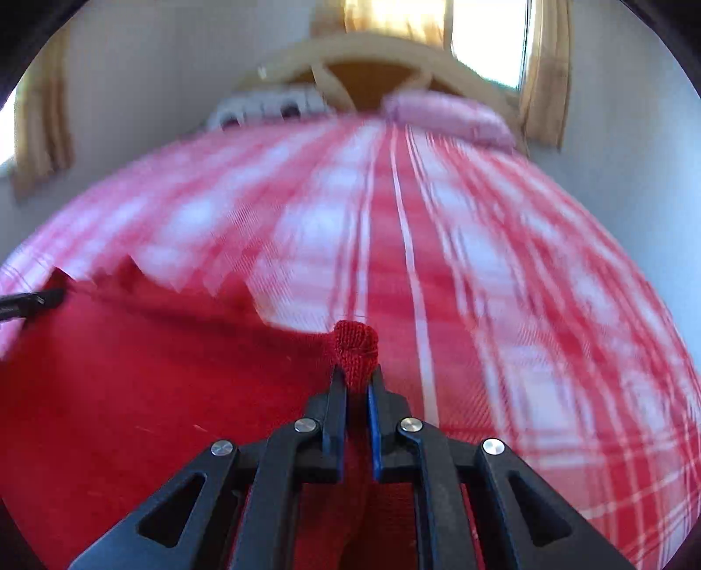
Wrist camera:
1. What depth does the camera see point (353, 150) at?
As far as I can tell, point (353, 150) is 527 millimetres from the camera.
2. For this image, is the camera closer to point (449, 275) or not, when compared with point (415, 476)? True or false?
false
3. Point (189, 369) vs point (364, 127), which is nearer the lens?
Point (189, 369) and point (364, 127) differ in depth, and the closer of them is point (189, 369).
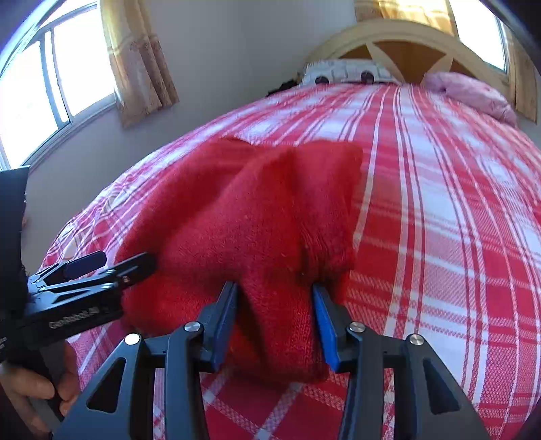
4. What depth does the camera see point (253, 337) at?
As far as I can tell, point (253, 337) is 96 millimetres from the camera.
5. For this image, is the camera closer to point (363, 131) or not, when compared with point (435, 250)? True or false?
false
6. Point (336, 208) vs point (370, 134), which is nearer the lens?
Point (336, 208) and point (370, 134) differ in depth, and the closer of them is point (336, 208).
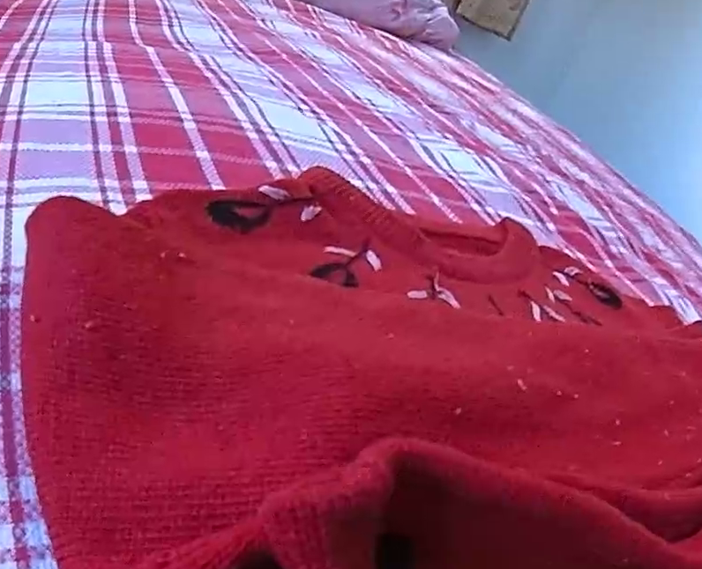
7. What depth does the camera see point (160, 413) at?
As far as I can tell, point (160, 413) is 117 millimetres from the camera.
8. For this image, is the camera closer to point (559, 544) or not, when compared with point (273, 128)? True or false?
true
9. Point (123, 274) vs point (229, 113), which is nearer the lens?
Point (123, 274) and point (229, 113) differ in depth, and the closer of them is point (123, 274).
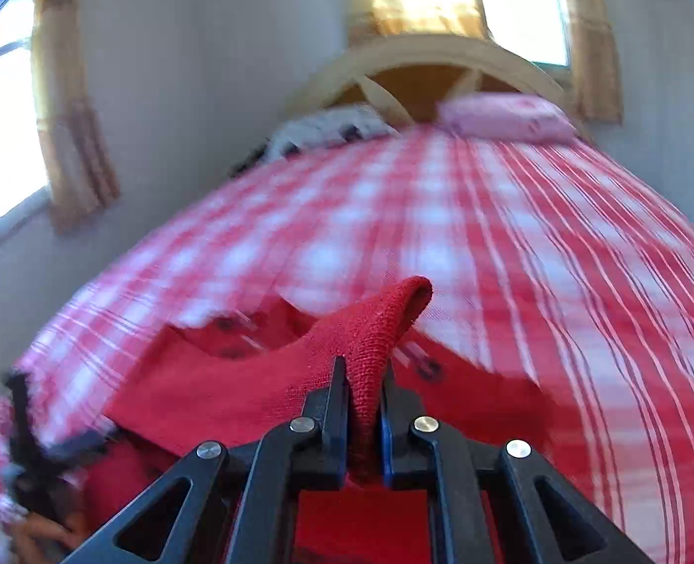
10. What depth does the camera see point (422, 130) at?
As far as I can tell, point (422, 130) is 1231 millimetres from the camera.
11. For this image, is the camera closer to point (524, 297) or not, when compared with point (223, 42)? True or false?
true
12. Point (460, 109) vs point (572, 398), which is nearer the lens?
Point (460, 109) and point (572, 398) differ in depth, and the closer of them is point (572, 398).
